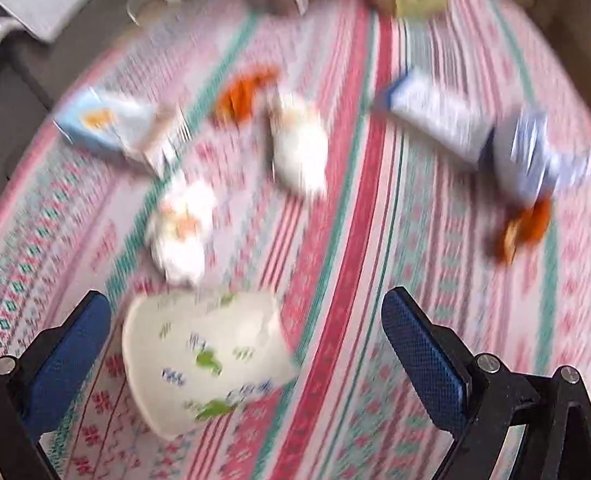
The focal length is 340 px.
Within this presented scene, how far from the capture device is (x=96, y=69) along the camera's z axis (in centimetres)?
30.2

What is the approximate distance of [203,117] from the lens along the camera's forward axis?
0.861 ft

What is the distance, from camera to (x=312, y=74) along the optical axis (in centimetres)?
27.8

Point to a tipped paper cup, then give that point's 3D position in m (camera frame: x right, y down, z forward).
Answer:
(207,359), at (-0.039, 0.057, 0.147)

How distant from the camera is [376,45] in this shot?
29.3 cm

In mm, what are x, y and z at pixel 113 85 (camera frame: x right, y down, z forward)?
(-188, -160, 287)

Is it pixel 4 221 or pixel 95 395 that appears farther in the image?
pixel 4 221

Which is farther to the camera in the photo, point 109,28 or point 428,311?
point 109,28

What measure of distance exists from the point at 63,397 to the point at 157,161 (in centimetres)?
19.2

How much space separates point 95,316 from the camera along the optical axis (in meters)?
0.090

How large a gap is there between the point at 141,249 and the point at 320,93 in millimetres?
192

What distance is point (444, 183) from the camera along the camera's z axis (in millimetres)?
235

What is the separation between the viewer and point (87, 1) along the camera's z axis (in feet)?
1.683

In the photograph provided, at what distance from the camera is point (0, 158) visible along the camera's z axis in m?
0.409

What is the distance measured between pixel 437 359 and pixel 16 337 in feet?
0.927

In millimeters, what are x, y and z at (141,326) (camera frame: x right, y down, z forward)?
(-75, 45, 153)

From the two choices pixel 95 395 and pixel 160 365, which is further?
pixel 95 395

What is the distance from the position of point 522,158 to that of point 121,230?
0.952 ft
